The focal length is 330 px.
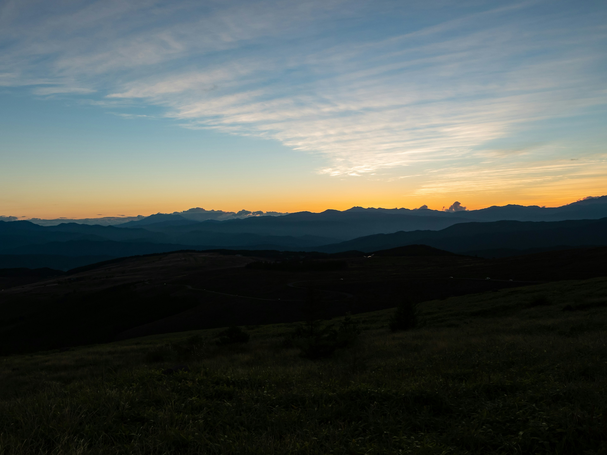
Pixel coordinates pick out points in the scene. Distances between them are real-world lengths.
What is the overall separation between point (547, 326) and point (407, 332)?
8.20 m

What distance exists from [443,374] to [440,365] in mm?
1456

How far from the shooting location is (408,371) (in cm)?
1004

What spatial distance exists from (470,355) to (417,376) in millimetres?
3680

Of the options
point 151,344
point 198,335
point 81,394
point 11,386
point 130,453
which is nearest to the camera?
point 130,453

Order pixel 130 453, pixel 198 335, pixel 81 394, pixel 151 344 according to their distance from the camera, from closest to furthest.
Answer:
pixel 130 453, pixel 81 394, pixel 198 335, pixel 151 344

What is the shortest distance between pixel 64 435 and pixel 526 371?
1060 centimetres

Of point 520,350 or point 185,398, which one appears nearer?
point 185,398

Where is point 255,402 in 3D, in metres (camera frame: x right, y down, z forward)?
(-1.09, 4.00, 7.60)

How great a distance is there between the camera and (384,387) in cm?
800

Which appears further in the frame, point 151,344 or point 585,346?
point 151,344

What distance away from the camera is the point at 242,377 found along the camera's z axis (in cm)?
950

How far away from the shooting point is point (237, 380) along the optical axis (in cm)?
932

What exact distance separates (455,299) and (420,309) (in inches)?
835

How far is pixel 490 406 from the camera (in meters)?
6.73

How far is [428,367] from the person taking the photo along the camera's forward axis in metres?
10.4

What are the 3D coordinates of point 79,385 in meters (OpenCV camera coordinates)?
(-6.71, 4.74, 9.98)

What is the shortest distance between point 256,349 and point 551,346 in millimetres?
15561

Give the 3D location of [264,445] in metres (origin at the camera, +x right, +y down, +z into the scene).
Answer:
(-0.66, 3.68, 5.61)

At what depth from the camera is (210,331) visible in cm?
4828

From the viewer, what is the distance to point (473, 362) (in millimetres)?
10445

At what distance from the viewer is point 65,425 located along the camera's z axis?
6398 mm

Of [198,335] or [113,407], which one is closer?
[113,407]
